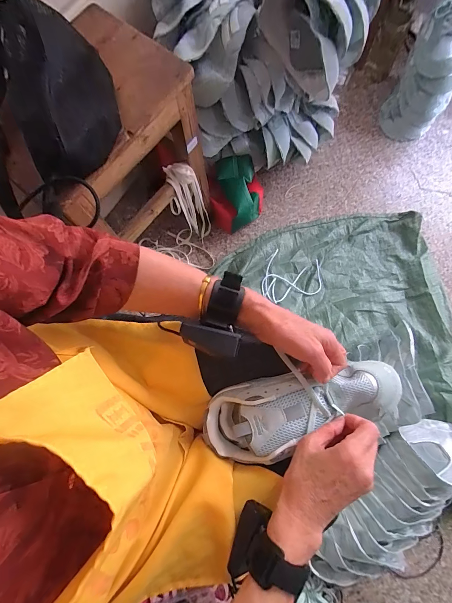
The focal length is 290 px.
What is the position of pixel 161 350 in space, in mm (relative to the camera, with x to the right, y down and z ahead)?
(-80, 67, 364)

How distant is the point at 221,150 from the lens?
2.812 ft

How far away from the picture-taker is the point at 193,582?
1.003 feet

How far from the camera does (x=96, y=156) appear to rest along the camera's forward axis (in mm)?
459

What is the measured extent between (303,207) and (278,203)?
0.081 m

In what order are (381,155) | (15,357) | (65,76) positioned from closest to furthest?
(15,357) < (65,76) < (381,155)

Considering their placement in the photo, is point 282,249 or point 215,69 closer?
point 215,69

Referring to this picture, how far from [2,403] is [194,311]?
0.189 metres

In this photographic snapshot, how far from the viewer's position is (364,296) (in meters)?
0.801

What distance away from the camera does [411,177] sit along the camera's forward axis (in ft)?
2.956

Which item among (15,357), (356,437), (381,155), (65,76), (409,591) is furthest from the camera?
(381,155)

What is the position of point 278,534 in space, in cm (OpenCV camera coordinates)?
(5.3, 23.2, 25.2)

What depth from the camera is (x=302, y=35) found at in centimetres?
63.9

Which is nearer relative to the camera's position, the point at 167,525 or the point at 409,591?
the point at 167,525

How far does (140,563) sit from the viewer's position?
29.0 centimetres

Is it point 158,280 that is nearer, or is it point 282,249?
point 158,280

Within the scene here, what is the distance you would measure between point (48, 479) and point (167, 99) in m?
0.546

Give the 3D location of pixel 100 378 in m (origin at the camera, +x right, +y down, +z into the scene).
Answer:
(-0.125, 0.081, 0.288)

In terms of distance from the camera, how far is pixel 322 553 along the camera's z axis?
1.732ft

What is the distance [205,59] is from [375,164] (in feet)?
1.941

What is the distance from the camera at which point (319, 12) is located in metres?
0.543

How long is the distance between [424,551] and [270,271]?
81.6 centimetres

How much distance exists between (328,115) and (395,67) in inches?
14.44
